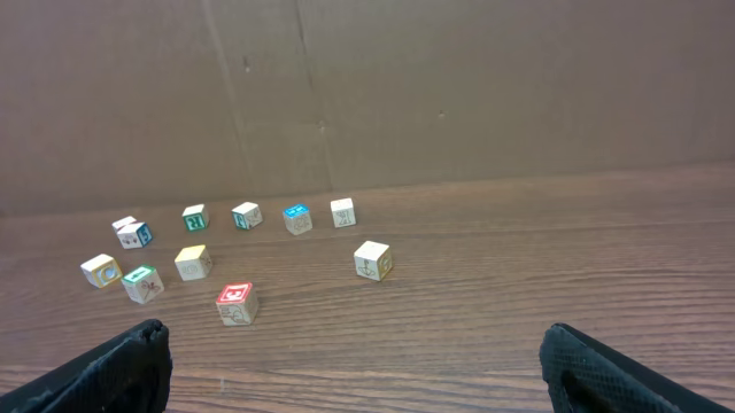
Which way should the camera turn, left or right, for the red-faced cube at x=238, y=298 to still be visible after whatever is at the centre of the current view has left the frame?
left
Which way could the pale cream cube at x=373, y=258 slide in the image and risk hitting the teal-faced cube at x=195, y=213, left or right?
left
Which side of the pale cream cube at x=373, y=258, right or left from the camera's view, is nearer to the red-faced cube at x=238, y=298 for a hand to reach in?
left
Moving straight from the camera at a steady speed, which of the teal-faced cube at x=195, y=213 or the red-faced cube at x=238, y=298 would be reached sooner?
the red-faced cube
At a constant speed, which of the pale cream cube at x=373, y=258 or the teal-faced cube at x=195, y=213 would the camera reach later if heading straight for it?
the teal-faced cube
